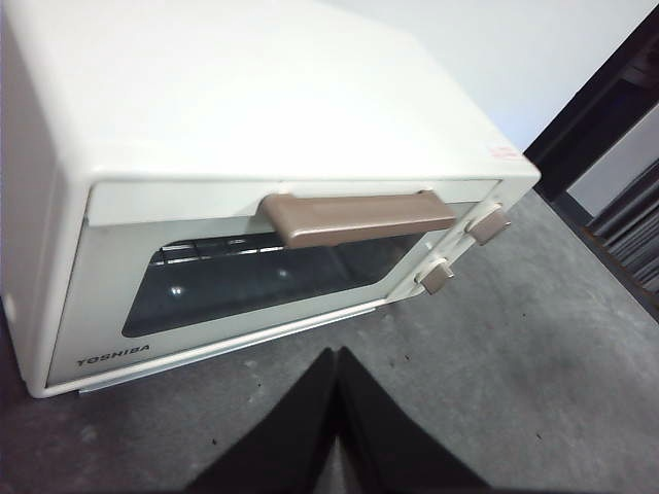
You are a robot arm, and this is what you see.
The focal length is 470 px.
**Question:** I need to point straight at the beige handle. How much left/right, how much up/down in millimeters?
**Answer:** 8 to the right, then 2 up

